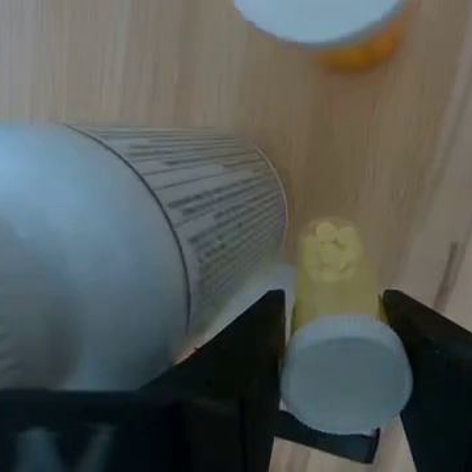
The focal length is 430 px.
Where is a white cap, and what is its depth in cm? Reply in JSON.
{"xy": [345, 379], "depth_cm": 7.8}
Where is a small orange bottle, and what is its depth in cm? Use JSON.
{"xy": [352, 30], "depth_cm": 8.2}
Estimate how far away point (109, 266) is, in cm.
6.9
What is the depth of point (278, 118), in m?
0.151
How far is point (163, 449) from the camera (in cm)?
3.4
